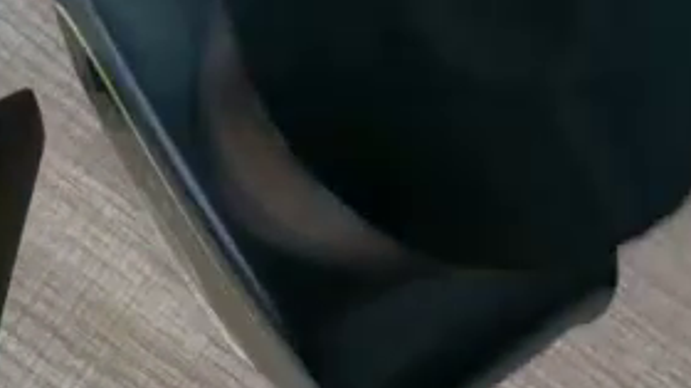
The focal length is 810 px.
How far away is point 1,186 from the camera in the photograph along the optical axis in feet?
0.325

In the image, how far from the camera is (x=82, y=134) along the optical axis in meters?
0.159

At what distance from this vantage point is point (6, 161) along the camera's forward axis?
0.100m

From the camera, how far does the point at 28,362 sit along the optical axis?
6.03 inches

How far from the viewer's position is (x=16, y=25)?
6.15 inches

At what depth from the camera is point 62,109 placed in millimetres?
158
